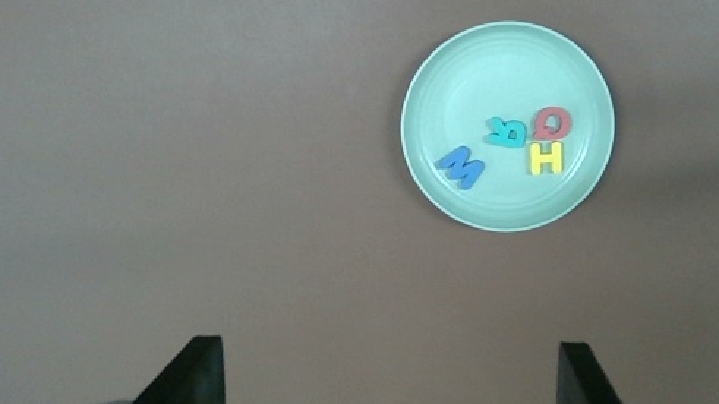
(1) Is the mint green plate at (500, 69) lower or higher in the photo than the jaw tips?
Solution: Higher.
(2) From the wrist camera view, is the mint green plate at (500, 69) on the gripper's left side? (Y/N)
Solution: N.
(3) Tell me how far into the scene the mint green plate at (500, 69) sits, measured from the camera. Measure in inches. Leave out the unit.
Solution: 21.4
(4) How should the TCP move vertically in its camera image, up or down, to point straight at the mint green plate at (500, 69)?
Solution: up
